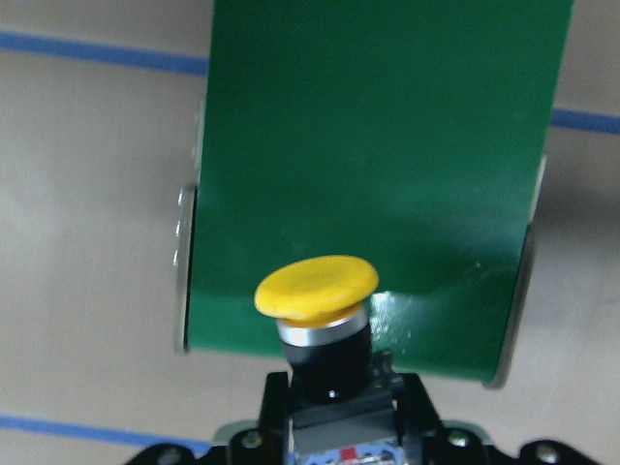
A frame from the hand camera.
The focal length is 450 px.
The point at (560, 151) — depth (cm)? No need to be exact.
I'd estimate 26 centimetres.

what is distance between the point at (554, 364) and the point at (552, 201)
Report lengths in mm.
Somewhere around 106 millimetres.

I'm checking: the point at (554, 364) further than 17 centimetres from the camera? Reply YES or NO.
YES

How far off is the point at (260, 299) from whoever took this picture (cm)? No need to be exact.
15 centimetres or so.

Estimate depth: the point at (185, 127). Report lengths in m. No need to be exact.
The point at (185, 127) sits about 0.26 metres away.

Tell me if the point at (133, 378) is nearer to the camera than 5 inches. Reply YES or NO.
NO

